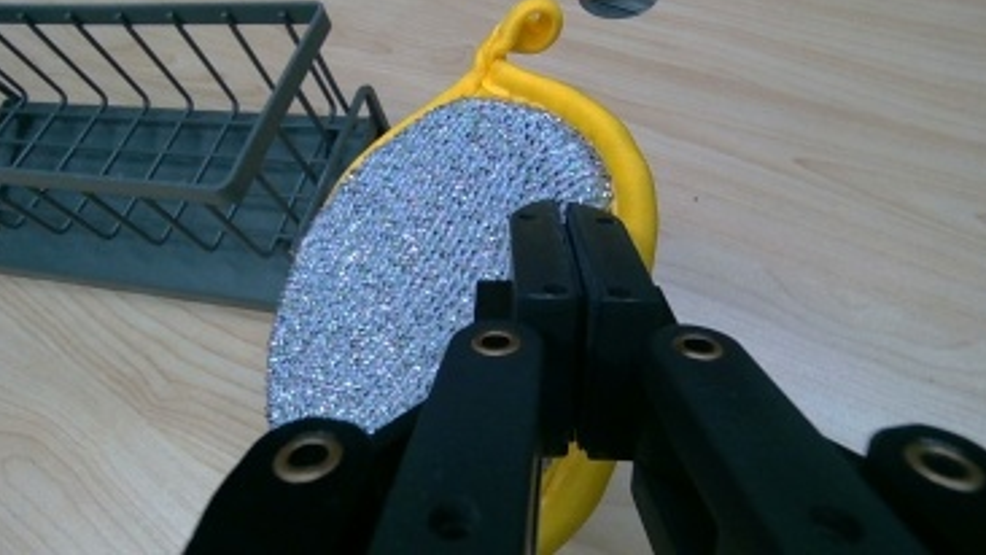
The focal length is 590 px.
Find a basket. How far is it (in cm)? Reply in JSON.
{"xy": [154, 130], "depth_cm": 31.7}
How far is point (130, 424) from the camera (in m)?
0.259
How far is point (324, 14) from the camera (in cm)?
22.6
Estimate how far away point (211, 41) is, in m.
0.396
